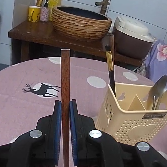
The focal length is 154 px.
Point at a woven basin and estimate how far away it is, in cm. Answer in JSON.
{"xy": [81, 22], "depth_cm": 78.7}
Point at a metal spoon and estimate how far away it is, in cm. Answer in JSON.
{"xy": [159, 88], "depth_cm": 25.3}
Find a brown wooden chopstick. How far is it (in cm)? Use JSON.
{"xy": [64, 82], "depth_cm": 11.0}
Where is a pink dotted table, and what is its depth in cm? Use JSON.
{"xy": [5, 112], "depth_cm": 33.7}
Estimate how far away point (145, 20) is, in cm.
113.6
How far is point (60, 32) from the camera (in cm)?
88.8
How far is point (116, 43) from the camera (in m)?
0.82
